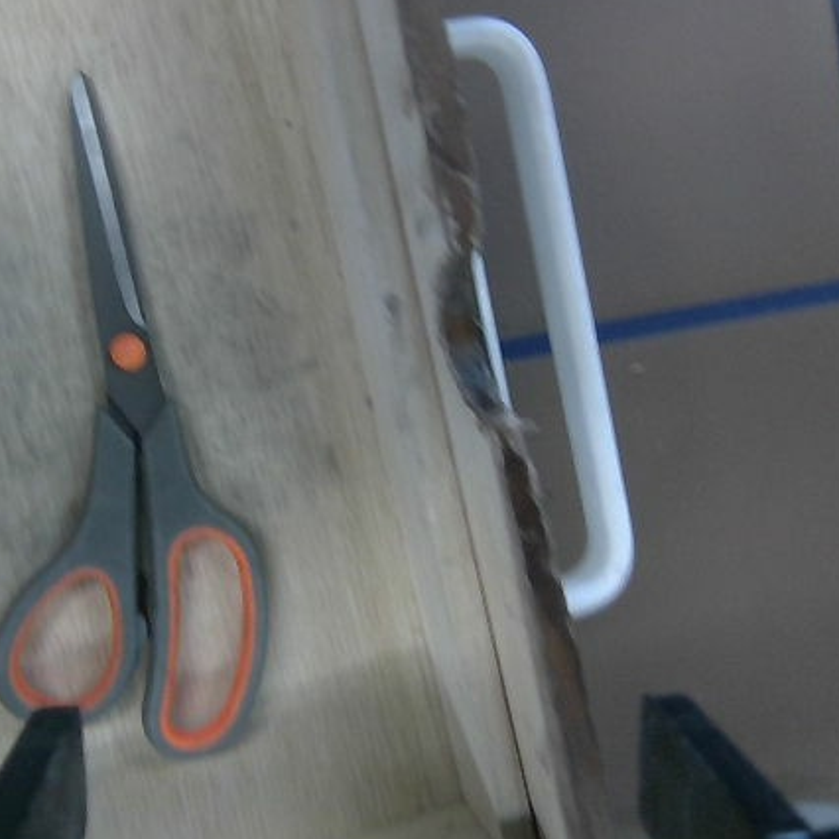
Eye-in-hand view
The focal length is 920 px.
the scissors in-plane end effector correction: 2.0in left and 0.5in up
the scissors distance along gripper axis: 3.9in
